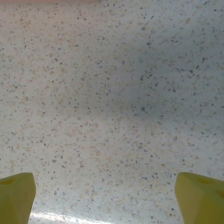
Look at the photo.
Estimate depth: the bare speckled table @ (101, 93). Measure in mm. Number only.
193
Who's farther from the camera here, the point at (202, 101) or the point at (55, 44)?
point at (55, 44)
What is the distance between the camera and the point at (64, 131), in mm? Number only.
196
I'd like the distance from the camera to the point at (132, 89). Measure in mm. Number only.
189
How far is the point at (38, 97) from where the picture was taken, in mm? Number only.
203
